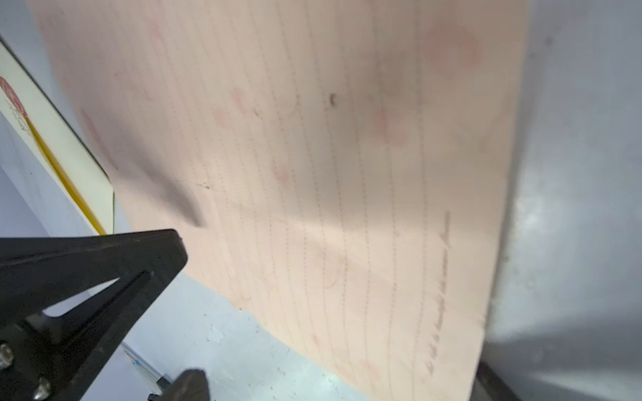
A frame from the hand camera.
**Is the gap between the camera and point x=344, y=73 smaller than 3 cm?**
Nope

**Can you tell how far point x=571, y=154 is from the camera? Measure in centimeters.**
5.6 cm

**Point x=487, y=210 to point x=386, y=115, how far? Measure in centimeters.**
2.7 cm

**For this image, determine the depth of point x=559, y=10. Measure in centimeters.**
4.8 cm

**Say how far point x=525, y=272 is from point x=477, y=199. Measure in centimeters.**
1.8 cm

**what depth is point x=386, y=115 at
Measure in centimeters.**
7.3 cm

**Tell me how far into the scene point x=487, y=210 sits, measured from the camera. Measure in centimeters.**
7.1 cm

